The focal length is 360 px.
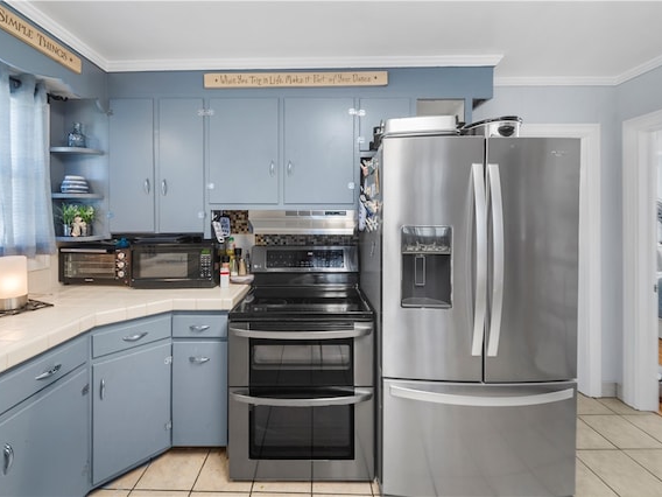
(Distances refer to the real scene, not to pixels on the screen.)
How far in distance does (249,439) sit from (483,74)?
2.65 m

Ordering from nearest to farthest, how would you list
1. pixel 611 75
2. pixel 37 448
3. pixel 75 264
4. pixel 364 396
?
pixel 37 448 < pixel 364 396 < pixel 75 264 < pixel 611 75

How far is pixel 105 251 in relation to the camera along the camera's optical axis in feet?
7.72

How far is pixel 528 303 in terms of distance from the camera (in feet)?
5.63

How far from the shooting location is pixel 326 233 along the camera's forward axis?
95.1 inches

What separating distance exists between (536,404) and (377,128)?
66.2 inches

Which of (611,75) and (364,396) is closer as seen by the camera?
(364,396)

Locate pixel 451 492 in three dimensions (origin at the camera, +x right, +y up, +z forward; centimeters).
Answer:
(58, -119, 175)

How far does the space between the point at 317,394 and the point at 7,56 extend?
7.48ft

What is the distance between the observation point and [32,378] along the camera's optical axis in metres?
1.34

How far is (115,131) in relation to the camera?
2394 mm

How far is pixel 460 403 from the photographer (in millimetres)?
1720

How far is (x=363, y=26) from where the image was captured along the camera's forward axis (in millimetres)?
2017

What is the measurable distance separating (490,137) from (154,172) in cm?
208

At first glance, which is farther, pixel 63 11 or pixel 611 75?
pixel 611 75

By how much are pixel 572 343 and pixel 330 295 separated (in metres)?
1.37

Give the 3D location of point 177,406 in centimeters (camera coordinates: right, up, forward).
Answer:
(-88, -91, 204)

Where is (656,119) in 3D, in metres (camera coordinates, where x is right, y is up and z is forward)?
(2.27, 0.90, 2.55)

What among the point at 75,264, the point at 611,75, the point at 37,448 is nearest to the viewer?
the point at 37,448

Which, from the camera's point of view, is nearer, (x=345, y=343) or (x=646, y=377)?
(x=345, y=343)

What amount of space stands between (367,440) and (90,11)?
8.86 feet

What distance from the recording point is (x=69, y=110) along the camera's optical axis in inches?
94.5

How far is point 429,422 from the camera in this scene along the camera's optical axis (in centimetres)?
174
